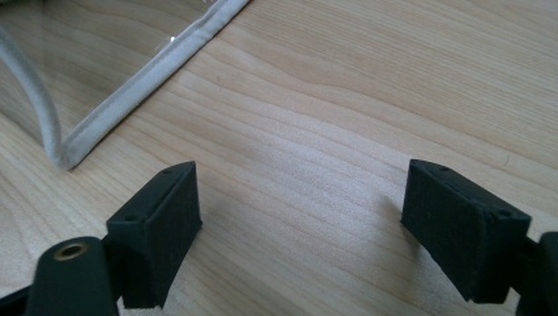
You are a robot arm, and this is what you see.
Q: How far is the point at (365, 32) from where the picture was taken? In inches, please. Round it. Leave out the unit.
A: 6
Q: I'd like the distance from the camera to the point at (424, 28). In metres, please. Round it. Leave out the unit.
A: 0.16
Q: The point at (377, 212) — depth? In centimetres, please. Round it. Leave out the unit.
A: 11
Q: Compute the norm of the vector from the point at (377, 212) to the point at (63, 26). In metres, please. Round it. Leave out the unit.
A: 0.19
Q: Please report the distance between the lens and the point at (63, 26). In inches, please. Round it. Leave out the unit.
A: 6
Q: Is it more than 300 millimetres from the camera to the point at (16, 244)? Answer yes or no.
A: No.
